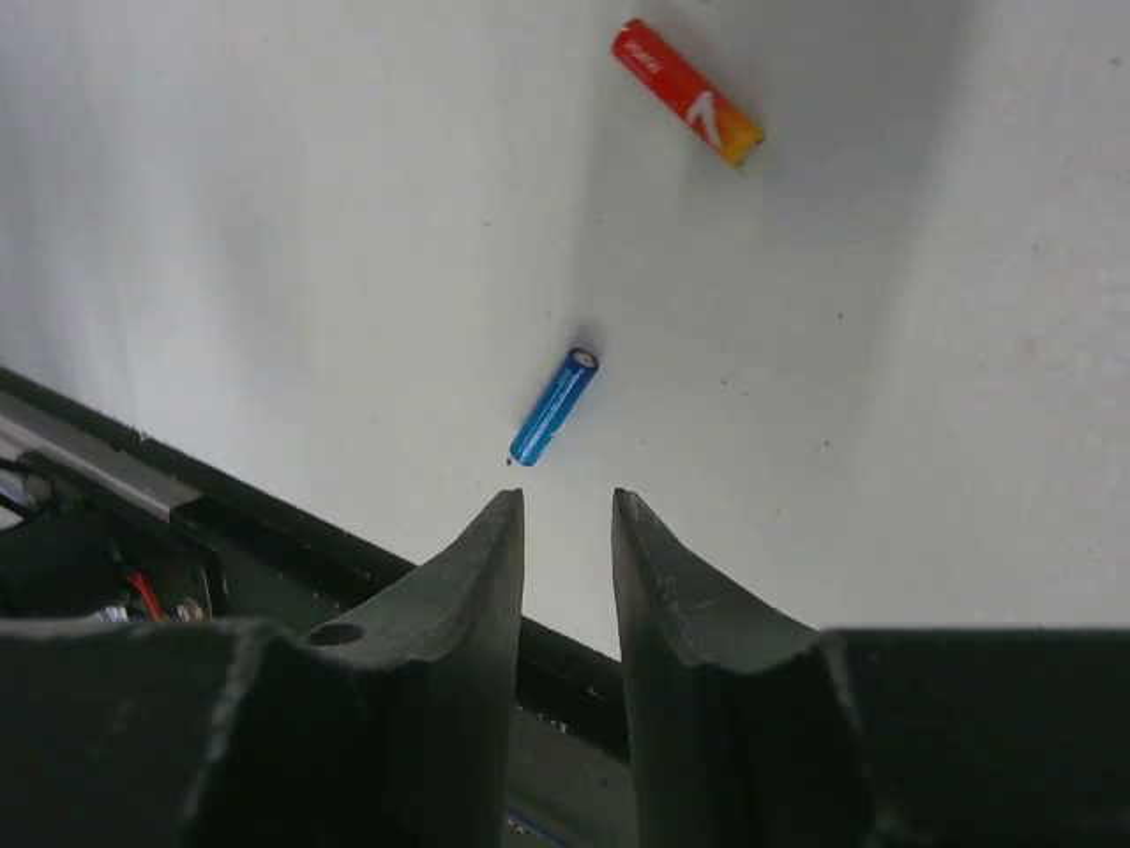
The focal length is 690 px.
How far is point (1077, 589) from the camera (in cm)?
15.8
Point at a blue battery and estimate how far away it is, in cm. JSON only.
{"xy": [558, 398], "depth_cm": 20.8}
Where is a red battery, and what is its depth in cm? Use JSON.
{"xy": [648, 57], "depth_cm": 16.2}
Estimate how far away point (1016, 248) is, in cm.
14.3
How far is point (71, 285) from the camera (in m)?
0.356
